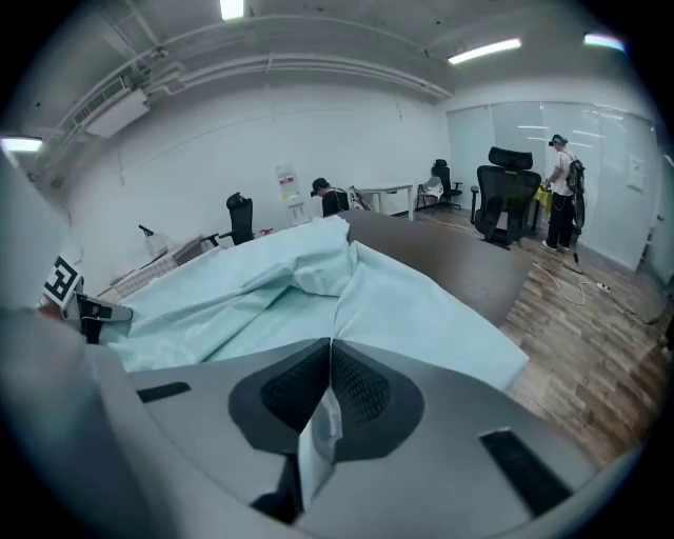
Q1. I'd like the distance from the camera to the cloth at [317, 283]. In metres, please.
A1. 0.24

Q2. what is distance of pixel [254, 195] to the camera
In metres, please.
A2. 2.04

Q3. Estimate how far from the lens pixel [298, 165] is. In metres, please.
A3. 2.12

